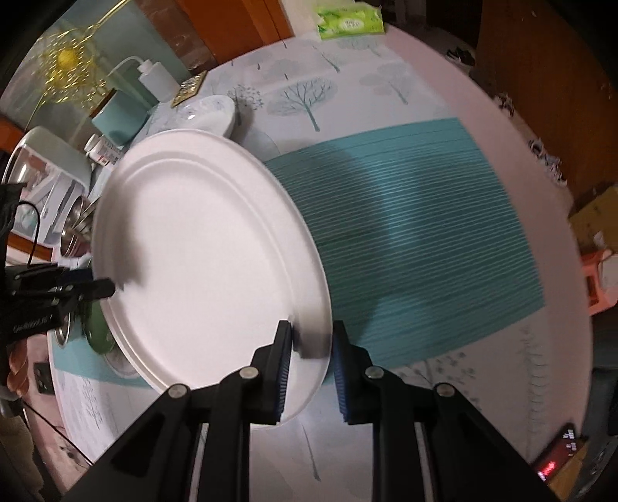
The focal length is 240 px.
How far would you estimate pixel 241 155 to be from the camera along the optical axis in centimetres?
9.6

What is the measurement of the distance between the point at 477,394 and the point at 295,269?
205 millimetres

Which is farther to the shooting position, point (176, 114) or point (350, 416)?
point (176, 114)

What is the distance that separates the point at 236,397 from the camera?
0.064 meters

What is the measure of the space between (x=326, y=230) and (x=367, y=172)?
7.7 centimetres

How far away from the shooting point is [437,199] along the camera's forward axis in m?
0.203

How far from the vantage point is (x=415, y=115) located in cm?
23.1

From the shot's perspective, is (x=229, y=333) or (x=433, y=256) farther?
(x=433, y=256)

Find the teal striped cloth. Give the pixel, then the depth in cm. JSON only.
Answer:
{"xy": [425, 239], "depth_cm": 19.8}

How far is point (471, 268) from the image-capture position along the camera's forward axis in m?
0.182

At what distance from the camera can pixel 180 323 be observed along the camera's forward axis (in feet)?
0.543

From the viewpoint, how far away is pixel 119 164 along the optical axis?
118 millimetres

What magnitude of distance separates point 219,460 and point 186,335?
0.484 ft

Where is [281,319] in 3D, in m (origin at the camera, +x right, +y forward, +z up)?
(-0.016, 0.133, -0.031)

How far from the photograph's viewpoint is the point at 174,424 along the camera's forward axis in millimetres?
52

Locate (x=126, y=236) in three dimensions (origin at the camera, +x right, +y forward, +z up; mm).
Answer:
(-153, 153, 24)

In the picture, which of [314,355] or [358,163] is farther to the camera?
[358,163]

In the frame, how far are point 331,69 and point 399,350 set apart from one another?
407 millimetres
